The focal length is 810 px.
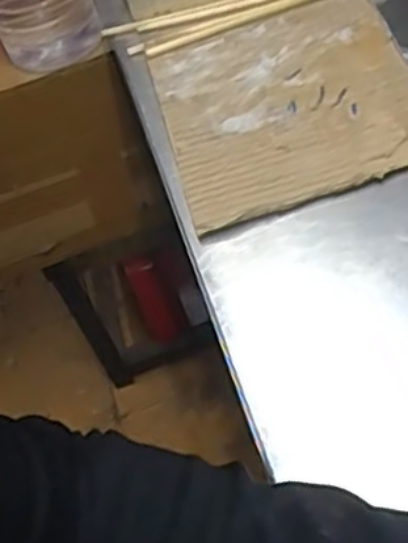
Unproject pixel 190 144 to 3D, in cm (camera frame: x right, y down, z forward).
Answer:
(-0.9, -8.7, 54.9)

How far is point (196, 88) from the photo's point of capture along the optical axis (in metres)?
0.574

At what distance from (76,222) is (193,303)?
1.258 ft

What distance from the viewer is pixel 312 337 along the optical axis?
1.546 feet

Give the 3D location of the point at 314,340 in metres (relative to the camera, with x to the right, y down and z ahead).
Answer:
(0.065, 0.039, 0.470)

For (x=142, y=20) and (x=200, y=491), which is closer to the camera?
(x=200, y=491)

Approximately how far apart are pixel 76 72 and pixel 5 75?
2.49 inches

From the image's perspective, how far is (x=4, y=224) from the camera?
35.40 inches

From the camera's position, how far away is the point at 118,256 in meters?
1.051

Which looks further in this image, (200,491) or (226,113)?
(226,113)

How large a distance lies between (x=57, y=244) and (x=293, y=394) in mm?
544

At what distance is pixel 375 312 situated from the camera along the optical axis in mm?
468

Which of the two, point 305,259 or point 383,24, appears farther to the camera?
point 383,24

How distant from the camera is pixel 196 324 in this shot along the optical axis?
1.303 m

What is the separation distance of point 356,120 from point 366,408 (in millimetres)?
197

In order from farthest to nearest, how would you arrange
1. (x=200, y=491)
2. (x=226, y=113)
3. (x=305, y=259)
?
(x=226, y=113) > (x=305, y=259) > (x=200, y=491)

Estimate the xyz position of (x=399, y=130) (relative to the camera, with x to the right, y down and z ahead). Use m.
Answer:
(0.129, -0.093, 0.518)

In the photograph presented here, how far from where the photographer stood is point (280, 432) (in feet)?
1.480

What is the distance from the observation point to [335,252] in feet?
1.613

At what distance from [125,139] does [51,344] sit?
2.394 ft

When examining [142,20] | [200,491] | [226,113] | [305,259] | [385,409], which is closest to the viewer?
[200,491]

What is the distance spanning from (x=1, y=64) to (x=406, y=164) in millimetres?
424

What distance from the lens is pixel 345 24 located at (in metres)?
0.581
